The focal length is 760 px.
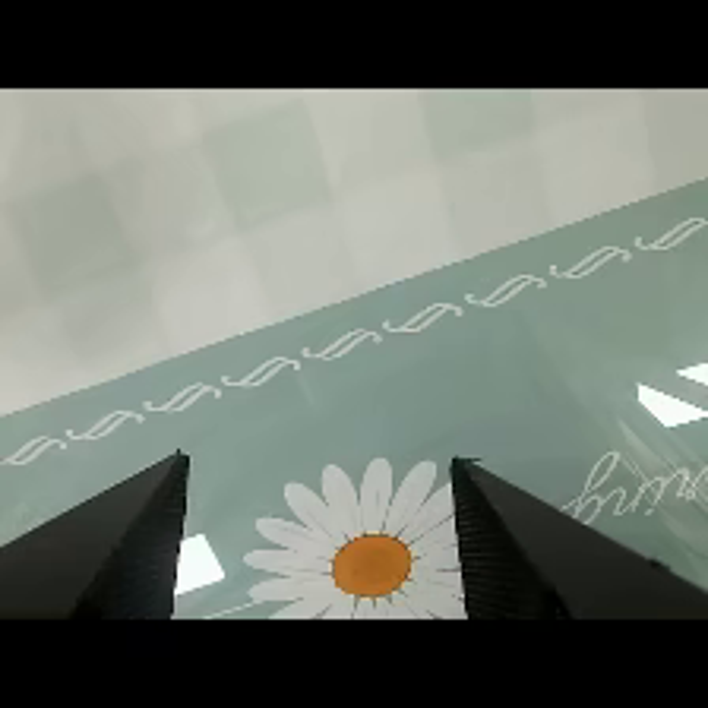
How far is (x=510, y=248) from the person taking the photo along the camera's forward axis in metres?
0.298

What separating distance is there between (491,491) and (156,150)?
210mm

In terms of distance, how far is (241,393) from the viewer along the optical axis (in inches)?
12.38

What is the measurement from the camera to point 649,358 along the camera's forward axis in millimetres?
324

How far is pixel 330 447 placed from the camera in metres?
0.328

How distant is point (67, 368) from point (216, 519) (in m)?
0.094

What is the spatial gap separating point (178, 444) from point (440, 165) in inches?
6.11

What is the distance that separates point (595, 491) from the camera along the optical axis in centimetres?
34.9

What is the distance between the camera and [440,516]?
347 millimetres

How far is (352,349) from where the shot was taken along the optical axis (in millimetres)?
311

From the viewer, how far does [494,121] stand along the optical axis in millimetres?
277

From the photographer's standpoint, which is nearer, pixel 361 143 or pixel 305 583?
pixel 361 143

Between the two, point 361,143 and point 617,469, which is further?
point 617,469

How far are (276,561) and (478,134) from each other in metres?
0.205

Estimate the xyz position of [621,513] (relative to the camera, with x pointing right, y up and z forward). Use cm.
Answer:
(13.6, -6.9, 35.5)

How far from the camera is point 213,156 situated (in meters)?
0.274

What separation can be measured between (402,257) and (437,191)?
0.028 metres

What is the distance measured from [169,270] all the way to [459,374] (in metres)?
0.126

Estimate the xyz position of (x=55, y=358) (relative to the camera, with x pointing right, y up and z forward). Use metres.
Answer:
(-0.109, 0.003, 0.302)

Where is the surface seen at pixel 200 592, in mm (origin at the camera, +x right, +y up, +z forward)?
(-60, -106, 355)
